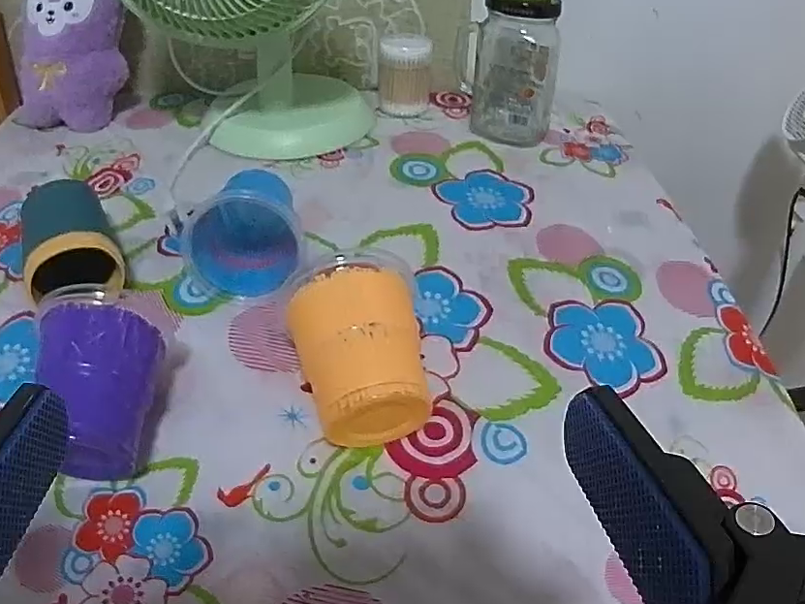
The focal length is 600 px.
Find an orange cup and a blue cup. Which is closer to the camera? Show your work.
Orange cup: at (350, 315), depth ≈ 28.2 cm
Blue cup: at (242, 240), depth ≈ 41.5 cm
Comparison: 28.2 < 41.5
Answer: orange cup
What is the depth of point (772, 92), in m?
0.63
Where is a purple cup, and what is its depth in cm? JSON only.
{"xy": [103, 354], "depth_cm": 26.5}
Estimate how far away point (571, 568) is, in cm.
21.8
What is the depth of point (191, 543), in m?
0.24
